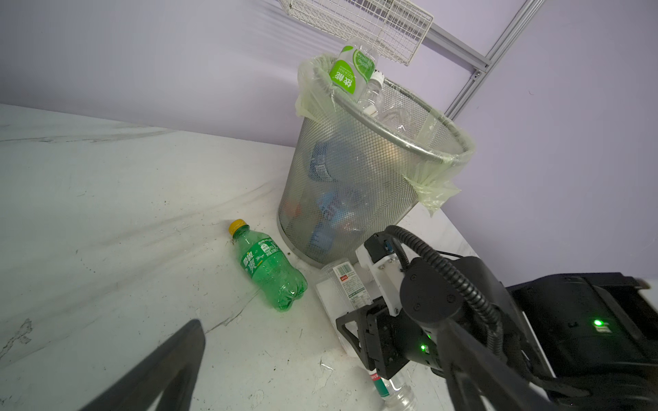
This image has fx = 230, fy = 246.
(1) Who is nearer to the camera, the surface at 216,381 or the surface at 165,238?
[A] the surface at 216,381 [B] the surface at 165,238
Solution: A
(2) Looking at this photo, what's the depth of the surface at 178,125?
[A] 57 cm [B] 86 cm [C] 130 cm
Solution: A
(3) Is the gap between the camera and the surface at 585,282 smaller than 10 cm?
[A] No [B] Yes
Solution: A
